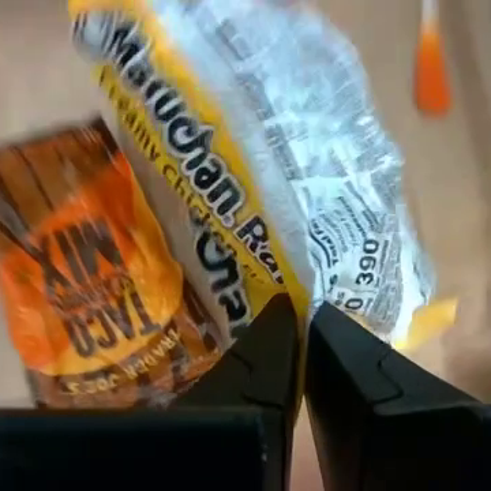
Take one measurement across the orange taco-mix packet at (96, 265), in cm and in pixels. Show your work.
Physical span ≈ 6.5 cm
Edges: (1, 306), (164, 237)
Apparent span = √((164 − 1)² + (306 − 237)²) = 177 px
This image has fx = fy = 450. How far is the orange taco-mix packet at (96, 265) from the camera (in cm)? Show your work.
Distance from the camera = focal length × physical span / apparent span = 450 × 6.5 / 177 = 16.5 cm
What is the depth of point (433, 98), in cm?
21.2
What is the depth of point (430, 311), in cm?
20.2
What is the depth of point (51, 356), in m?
0.17
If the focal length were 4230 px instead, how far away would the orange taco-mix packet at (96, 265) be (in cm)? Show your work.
Distance from the camera = focal length × physical span / apparent span = 4230 × 6.5 / 177 = 155.3 cm
